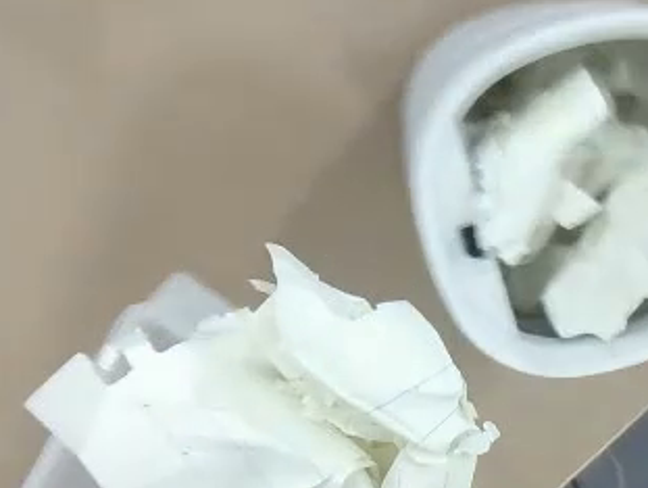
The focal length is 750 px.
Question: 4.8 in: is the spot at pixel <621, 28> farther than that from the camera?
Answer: Yes.

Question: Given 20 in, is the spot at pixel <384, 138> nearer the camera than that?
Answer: Yes.

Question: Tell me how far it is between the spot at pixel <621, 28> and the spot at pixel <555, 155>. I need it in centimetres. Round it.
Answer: 5 cm.

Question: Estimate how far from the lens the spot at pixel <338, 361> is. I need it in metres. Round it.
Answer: 0.13 m.

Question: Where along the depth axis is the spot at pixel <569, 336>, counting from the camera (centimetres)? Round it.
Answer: 27 cm.

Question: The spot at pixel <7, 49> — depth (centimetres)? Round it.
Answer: 38 cm.

